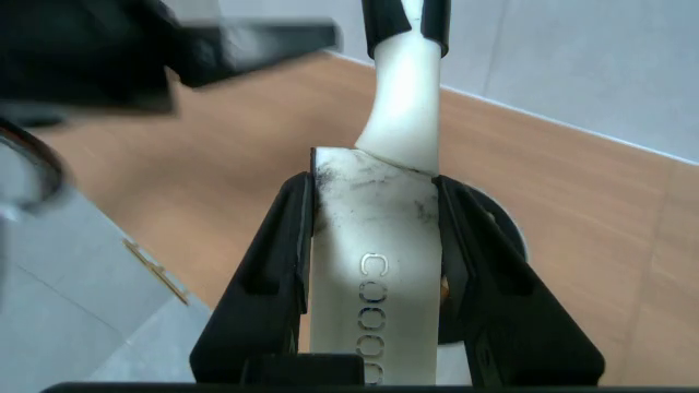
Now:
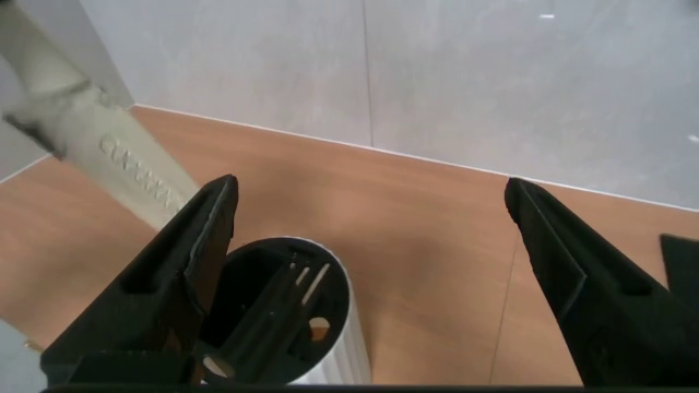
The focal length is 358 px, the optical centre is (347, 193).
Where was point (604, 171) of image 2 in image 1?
out of view
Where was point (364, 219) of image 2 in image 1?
[471, 175]
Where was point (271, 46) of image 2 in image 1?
out of view
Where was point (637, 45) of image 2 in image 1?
out of view
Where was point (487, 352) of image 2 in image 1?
[615, 341]
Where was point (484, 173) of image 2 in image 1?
[616, 143]
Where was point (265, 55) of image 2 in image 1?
out of view
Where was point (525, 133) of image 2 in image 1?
[690, 102]
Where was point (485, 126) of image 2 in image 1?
[636, 87]
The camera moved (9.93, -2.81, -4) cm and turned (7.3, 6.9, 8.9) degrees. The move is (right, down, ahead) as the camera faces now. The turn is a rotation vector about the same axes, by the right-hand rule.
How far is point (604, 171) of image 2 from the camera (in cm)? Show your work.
Match in image 1: out of view, so can't triangulate
Depth ≈ 62.6 cm
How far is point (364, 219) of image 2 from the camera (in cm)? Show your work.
Match in image 1: (471, 175)
Lens distortion: small
Without the rotation = (471, 175) rotated by (-7.3, -6.9, -8.9) degrees = (424, 205)
Parallax in x = 424 − 364 = 60 px
Pixels from centre = 424 − 347 = 77 px
Depth = (focal length × move right − pixels from centre × move ahead) / parallax = (358 × 9.93 − 77 × (-4)) / 60 = (3554.94 − (-308)) / 60 = 3862.94 / 60 = 64.4 cm
